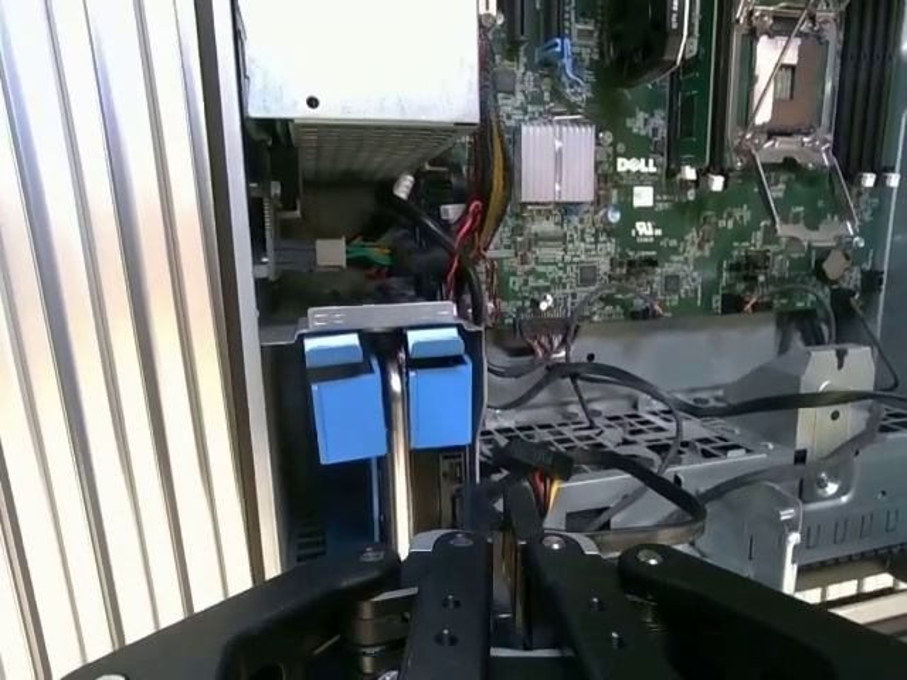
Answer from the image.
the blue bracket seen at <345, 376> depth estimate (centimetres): 17
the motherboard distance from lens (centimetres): 33
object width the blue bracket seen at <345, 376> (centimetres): 2
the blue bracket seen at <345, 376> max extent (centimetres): 4
